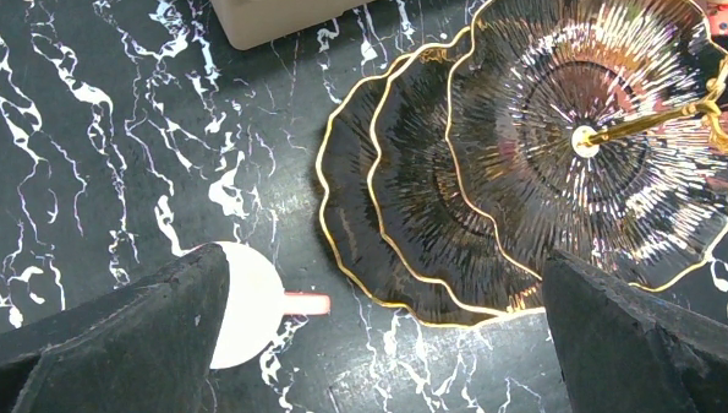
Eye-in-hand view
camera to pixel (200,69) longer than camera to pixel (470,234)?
Yes
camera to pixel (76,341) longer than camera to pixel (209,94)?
No
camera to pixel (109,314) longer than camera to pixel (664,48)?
No
